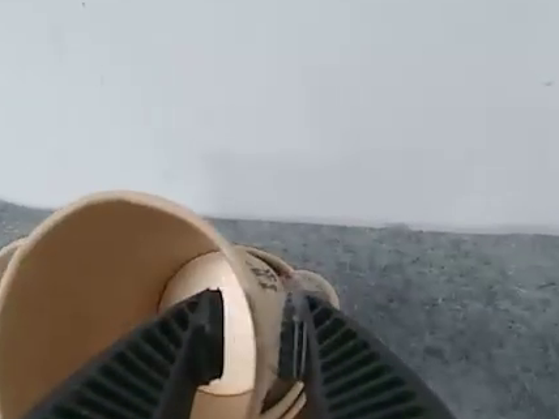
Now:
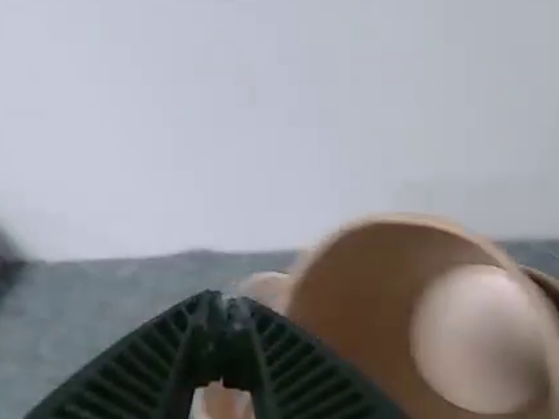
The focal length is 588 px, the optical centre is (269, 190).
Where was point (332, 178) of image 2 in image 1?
[143, 144]
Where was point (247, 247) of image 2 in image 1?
[51, 204]
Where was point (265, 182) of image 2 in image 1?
[73, 139]
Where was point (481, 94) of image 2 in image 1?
[286, 84]
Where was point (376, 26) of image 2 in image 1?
[190, 0]
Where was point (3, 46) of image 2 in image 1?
out of view
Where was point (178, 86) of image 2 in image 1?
out of view
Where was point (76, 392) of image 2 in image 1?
on the gripper
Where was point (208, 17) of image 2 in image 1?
out of view
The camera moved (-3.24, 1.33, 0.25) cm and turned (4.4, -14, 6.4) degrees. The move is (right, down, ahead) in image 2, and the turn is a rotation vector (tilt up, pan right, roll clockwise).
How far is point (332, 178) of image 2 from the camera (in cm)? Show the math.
Match in image 1: (143, 144)
Lens distortion: small
Without the rotation = (143, 144) rotated by (-4.4, 14, -6.4) degrees = (287, 196)
Parallax in x = 287 - 332 = -45 px
Pixels from centre = 287 - 269 = 18 px
Depth = (focal length · move right - pixels from centre · move ahead) / parallax = (588 · (-3.24) - 18 · 0.25) / (-45) = (-1905.12 - 4.5) / (-45) = -1909.62 / (-45) = 42.4 cm
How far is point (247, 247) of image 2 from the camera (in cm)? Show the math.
Match in image 1: (51, 204)
Lens distortion: small
Without the rotation = (51, 204) rotated by (-4.4, 14, -6.4) degrees = (208, 263)
Parallax in x = 208 - 247 = -39 px
Pixels from centre = 208 - 269 = -61 px
Depth = (focal length · move right - pixels from centre · move ahead) / parallax = (588 · (-3.24) - (-61) · 0.25) / (-39) = (-1905.12 - (-15.25)) / (-39) = -1889.87 / (-39) = 48.5 cm
